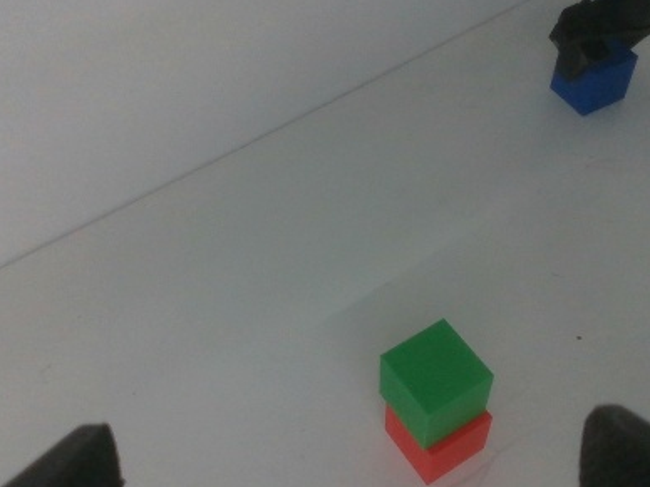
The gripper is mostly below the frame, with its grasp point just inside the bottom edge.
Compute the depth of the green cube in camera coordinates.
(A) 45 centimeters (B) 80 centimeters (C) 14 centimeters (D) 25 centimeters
(A) 45 centimeters
